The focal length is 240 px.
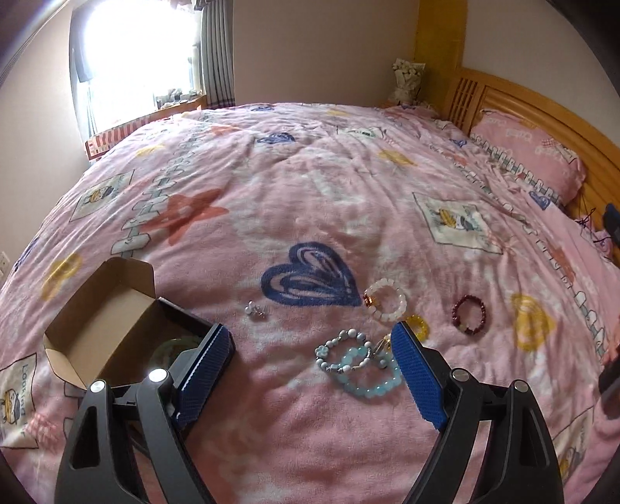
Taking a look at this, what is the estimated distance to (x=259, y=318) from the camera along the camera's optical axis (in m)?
0.267

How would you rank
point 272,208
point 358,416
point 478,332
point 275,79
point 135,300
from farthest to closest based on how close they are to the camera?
point 275,79
point 272,208
point 478,332
point 135,300
point 358,416

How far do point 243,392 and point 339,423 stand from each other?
9.9 cm

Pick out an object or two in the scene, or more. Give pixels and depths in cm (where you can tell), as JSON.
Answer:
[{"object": "green bangle", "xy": [171, 349]}, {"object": "pale blue bracelet", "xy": [368, 376]}, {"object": "grey beaded bracelet", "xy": [341, 353]}, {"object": "cardboard box", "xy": [116, 333], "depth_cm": 19.6}, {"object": "pink bedspread", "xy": [310, 202], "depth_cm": 42.1}]

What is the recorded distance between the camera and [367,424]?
18.9 centimetres

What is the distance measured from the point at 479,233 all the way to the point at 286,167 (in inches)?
18.12

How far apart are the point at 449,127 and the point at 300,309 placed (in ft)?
4.446

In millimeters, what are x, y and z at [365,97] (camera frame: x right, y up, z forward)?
(467, 1375, 1545)

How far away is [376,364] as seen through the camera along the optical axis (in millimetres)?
238

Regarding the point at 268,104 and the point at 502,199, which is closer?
the point at 502,199

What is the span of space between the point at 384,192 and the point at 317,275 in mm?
269

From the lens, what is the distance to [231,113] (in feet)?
3.073

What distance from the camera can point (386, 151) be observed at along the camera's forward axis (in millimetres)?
659

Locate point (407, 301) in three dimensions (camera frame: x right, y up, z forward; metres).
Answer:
(0.135, -0.047, 0.301)

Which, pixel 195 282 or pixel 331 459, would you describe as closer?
pixel 331 459

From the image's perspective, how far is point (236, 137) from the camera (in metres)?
0.667

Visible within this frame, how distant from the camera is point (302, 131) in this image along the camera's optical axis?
28.45 inches

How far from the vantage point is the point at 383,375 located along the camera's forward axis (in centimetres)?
22.9
